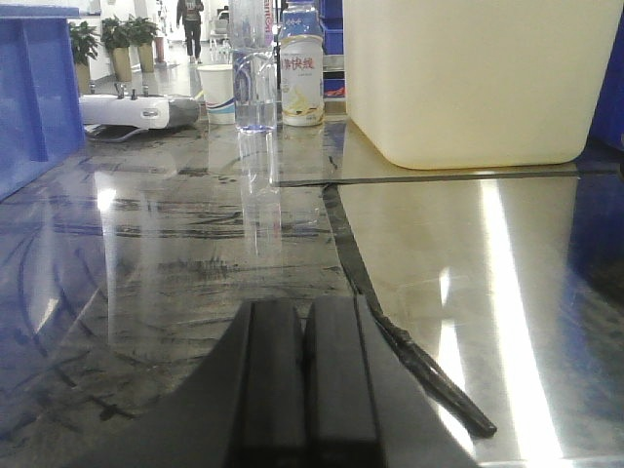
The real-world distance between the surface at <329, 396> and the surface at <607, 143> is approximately 24.7 inches.
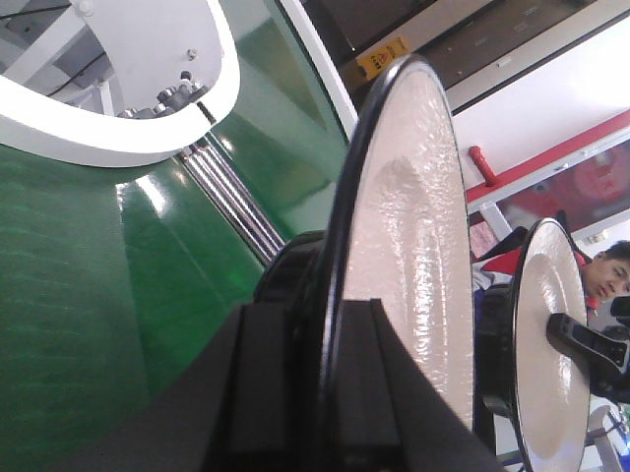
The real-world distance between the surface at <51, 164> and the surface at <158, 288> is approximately 5.8 inches.
